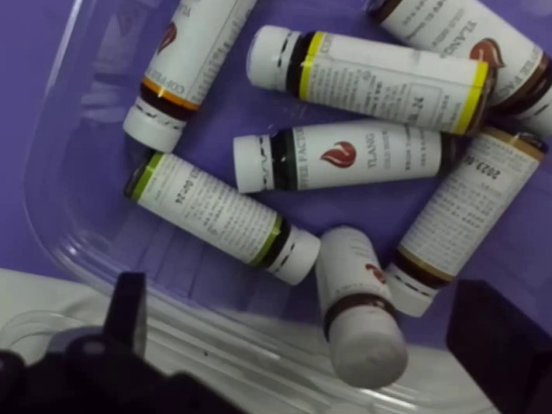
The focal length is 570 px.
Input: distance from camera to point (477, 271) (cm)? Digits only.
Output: 25.4
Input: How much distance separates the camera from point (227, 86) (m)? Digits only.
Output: 0.223
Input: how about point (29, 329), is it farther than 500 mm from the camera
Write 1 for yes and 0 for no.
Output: 0
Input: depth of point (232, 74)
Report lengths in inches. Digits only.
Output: 8.7
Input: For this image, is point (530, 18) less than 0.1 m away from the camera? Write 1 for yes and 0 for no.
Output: 0
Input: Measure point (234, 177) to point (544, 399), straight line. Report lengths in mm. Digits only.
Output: 152
